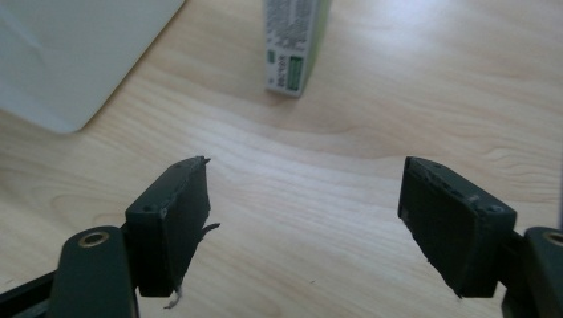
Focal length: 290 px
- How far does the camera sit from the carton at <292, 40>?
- 158 mm.
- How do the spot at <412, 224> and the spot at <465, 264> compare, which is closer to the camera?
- The spot at <465, 264> is the nearer one.
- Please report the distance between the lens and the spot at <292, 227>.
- I'd estimate 178 mm.
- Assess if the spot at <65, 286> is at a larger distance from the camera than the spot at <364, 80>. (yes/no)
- no
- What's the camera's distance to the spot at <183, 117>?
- I'd estimate 199 mm.
